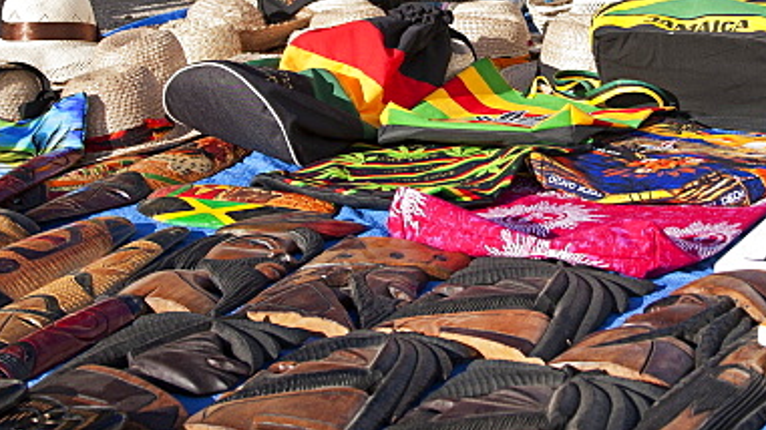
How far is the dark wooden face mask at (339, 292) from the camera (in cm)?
237.3
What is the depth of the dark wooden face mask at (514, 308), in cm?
228.1
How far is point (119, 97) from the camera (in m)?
3.354
